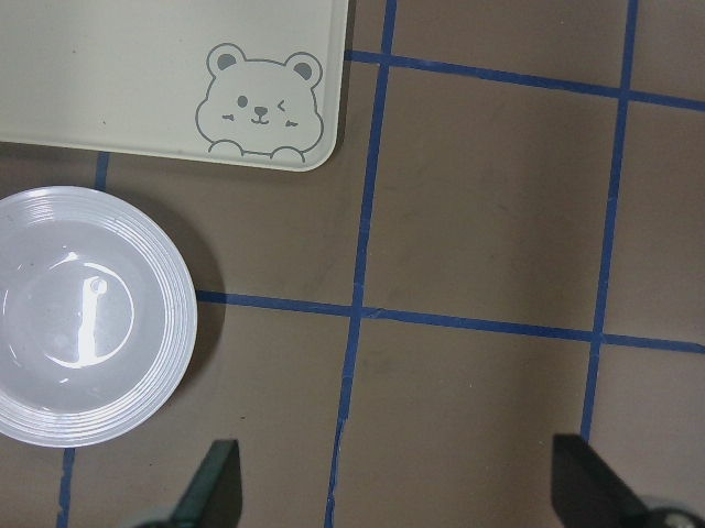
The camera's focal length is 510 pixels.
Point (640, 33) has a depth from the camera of 0.501 metres.
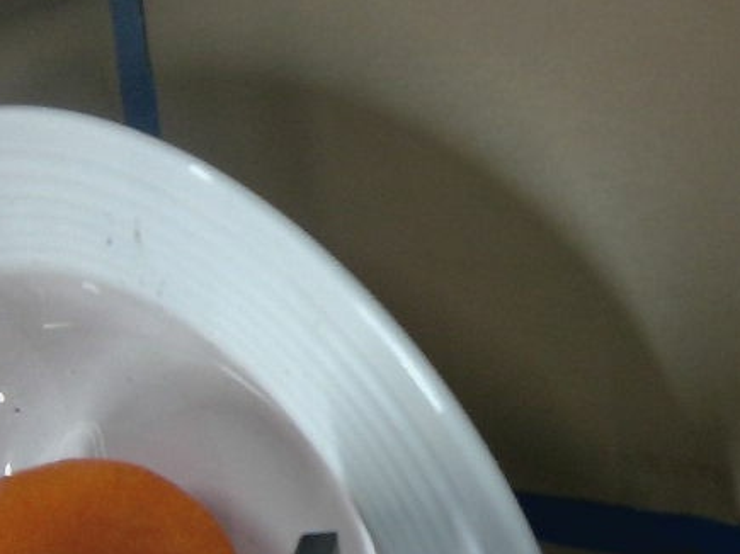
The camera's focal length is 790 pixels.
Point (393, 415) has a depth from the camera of 0.123 metres.
